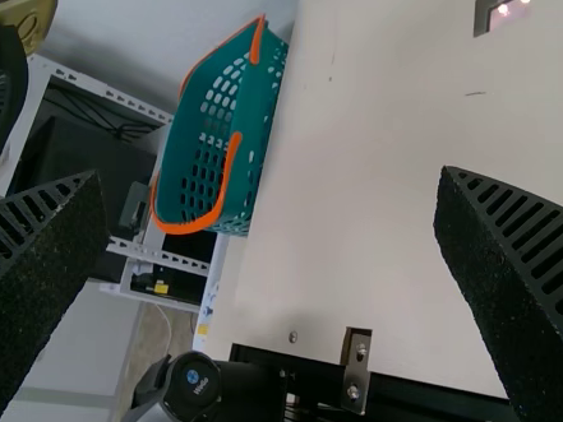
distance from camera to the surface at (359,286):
21.6 inches.
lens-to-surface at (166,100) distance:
61.4 inches.
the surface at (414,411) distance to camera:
18.1 inches.
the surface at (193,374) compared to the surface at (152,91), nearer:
The surface at (193,374).
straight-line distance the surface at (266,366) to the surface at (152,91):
43.8 inches.
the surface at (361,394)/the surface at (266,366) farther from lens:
The surface at (266,366).
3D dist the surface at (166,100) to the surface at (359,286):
46.5 inches.
